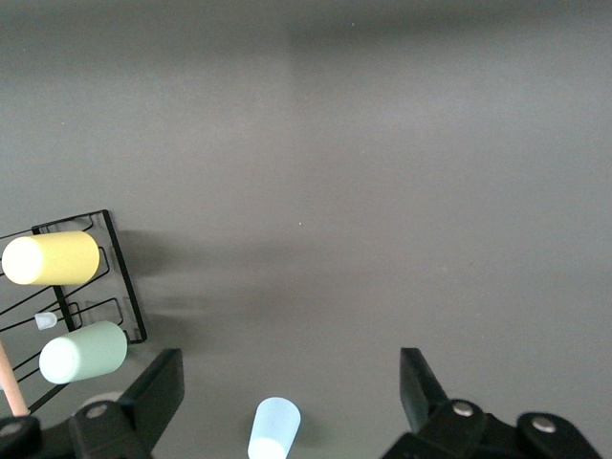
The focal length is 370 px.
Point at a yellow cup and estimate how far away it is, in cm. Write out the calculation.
Position in the image: (55, 258)
Edges: (50, 233), (50, 284)
Apparent size = 284 - 233 = 51 px
Real size ≈ 6.4 cm
Distance from the camera = focal length × real size / apparent size = 370 × 6.4 / 51 = 46.4 cm
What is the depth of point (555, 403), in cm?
56.0
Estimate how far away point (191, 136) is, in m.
0.532
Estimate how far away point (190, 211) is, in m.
0.559
